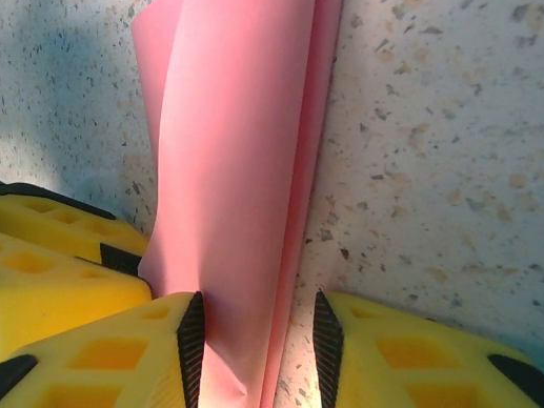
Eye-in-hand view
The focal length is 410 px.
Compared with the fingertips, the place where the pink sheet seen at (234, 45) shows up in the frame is higher.
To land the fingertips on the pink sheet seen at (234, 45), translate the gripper 0.5cm to the left, 5.6cm up and 1.8cm forward.
